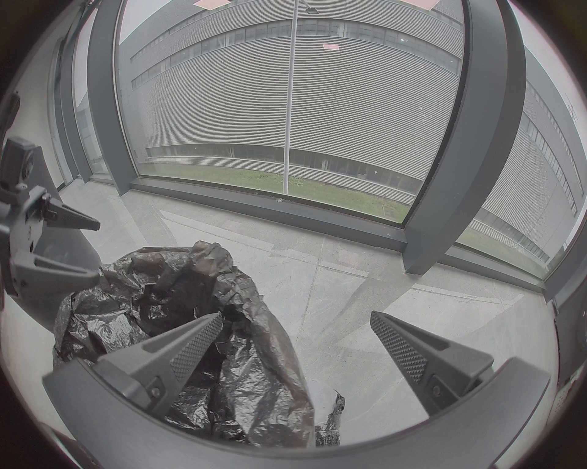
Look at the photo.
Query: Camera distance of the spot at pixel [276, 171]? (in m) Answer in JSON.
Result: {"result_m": 0.487}
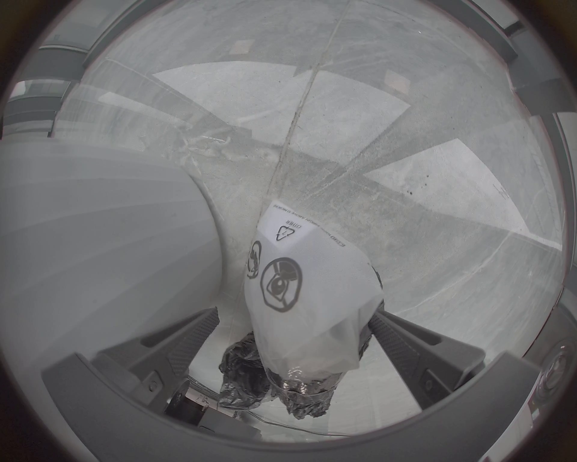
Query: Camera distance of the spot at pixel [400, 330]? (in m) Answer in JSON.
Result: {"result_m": 0.057}
